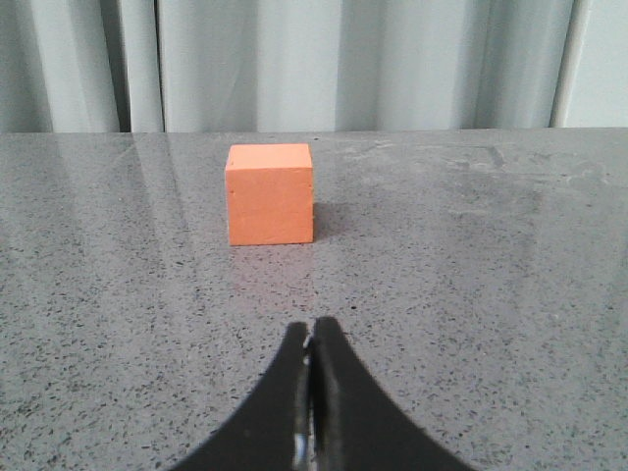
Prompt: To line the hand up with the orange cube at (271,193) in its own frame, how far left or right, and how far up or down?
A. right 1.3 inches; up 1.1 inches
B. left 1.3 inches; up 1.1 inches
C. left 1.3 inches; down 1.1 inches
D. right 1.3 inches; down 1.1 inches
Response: C

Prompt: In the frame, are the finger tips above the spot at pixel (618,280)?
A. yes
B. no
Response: B

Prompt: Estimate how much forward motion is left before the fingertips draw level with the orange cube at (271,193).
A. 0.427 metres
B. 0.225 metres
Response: B

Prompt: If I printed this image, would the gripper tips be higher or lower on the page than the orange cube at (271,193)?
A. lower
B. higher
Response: A

